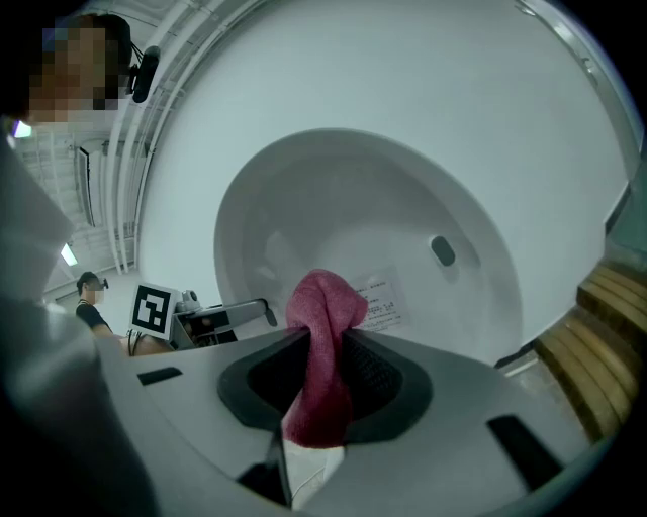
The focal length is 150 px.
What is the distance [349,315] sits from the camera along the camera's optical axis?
4.32 inches

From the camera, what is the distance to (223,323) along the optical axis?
0.166 m

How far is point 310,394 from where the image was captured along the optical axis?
0.088 m

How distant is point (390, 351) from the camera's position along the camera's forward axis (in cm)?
6.9

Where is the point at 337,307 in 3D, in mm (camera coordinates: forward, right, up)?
(111, 9, -39)

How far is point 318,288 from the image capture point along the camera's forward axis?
0.121m

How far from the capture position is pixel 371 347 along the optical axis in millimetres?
76

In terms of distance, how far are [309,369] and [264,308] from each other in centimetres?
12.9

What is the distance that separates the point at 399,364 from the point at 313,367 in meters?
0.065

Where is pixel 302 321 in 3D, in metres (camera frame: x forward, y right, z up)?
(0.107, -0.016, -0.049)

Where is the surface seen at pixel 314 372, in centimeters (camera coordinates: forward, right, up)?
(9.5, -0.7, -8.5)

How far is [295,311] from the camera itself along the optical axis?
0.112m

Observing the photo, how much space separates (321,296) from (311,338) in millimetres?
33

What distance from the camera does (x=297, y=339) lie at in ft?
0.291

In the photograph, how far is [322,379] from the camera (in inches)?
3.66

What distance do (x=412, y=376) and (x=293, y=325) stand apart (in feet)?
0.286

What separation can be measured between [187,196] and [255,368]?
945 millimetres
